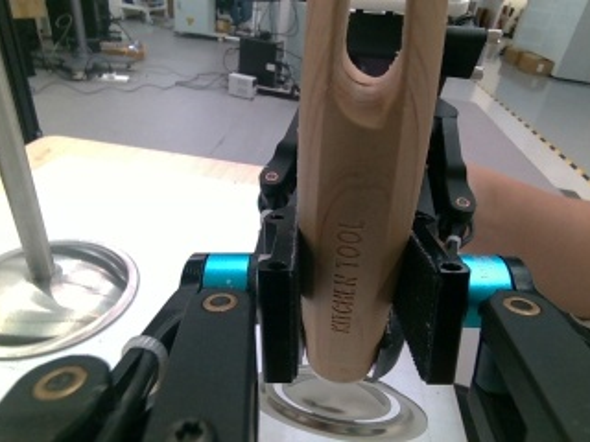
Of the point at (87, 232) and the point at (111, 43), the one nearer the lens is the point at (87, 232).
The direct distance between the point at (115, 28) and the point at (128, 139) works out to 6.9 ft.
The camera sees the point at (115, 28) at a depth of 11.7 ft.
